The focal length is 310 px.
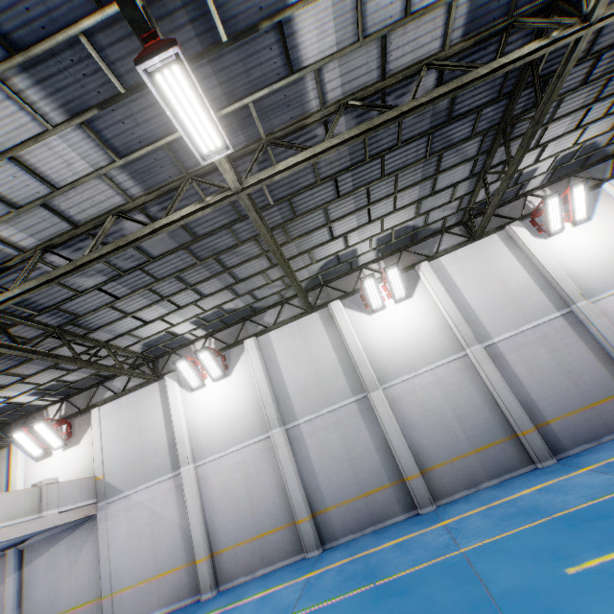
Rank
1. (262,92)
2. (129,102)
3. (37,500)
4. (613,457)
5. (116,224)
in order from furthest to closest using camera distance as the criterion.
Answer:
(37,500), (613,457), (116,224), (262,92), (129,102)

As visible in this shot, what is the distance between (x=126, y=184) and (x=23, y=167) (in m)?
1.64

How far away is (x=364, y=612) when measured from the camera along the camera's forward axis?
18.9 ft

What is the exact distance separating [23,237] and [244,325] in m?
8.19

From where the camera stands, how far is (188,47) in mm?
5031

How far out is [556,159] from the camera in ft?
38.9

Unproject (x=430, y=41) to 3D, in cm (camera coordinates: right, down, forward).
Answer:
(254, -546, 632)

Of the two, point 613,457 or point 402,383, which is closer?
point 613,457

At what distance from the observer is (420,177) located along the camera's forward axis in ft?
32.4

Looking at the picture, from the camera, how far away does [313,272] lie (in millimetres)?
12750

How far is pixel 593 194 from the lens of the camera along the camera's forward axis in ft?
41.0

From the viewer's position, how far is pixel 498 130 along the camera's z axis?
9.23 metres

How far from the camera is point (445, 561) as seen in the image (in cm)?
639

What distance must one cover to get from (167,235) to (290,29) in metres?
5.41

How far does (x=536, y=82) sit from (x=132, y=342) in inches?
603

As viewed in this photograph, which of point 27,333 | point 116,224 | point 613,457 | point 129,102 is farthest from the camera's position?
point 27,333

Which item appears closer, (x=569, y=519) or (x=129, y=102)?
(x=129, y=102)

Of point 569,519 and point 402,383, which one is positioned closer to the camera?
point 569,519

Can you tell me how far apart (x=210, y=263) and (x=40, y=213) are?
4272 mm

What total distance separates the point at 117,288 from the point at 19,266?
2.37m

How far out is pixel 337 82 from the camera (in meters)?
6.36

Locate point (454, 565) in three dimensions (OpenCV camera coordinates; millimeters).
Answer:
(2934, 5152, 6117)

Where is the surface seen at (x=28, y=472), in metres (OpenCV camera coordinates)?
(-12.52, 7.44, 13.80)
